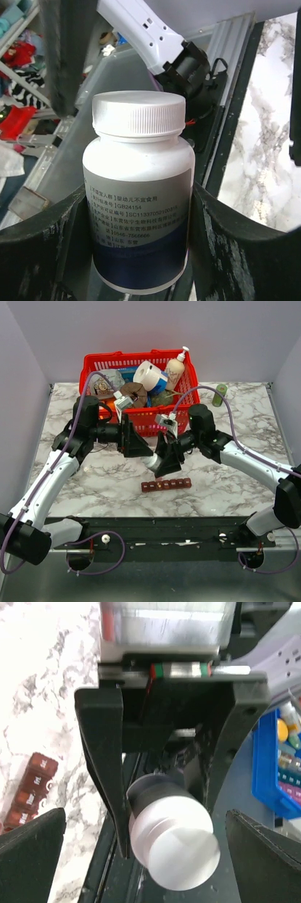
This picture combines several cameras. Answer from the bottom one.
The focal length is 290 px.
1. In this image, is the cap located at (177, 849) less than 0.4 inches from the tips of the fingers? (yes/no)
No.
